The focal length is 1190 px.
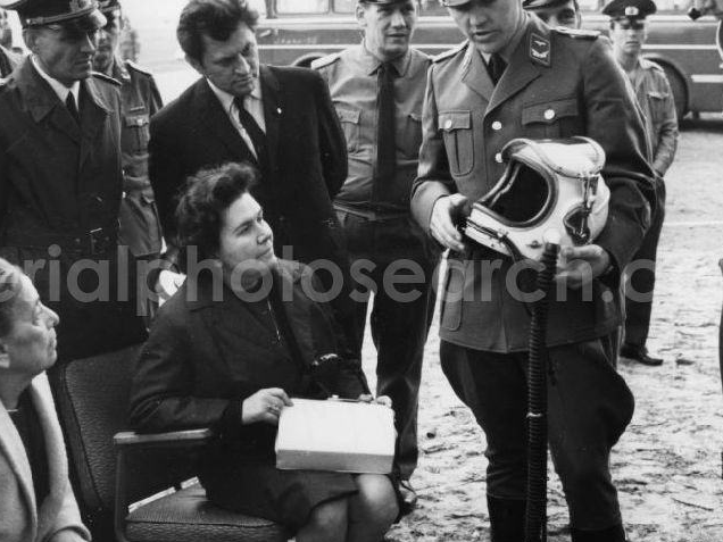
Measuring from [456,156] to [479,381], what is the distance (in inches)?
28.0

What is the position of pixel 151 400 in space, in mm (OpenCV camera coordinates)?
(-652, 403, 3690)

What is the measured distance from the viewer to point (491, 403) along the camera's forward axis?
147 inches

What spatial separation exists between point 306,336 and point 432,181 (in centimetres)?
66

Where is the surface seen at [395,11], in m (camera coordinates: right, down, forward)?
(0.15, -1.13, 5.24)

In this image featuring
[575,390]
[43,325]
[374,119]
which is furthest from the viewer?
[374,119]

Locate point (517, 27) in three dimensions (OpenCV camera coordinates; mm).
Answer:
(469, -730, 3601)

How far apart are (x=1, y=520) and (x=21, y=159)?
5.29ft

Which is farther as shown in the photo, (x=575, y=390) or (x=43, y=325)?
(x=575, y=390)

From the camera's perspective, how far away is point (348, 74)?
213 inches

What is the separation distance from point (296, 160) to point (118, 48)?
203 centimetres

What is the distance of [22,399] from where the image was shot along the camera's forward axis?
3152 mm

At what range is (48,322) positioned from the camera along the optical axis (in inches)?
115

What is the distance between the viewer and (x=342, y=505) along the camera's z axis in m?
3.64

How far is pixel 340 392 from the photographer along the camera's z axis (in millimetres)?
3967

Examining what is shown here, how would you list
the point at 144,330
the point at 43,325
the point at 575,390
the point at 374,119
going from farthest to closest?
1. the point at 374,119
2. the point at 144,330
3. the point at 575,390
4. the point at 43,325

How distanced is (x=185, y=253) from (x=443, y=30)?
14.9m

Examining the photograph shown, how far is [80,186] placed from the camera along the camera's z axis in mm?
4073

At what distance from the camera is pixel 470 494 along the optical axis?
511 cm

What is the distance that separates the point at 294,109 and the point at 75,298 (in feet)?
3.72

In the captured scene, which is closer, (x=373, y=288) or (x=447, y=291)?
(x=447, y=291)

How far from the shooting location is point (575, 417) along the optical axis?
352cm

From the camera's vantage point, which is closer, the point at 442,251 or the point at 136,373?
the point at 136,373
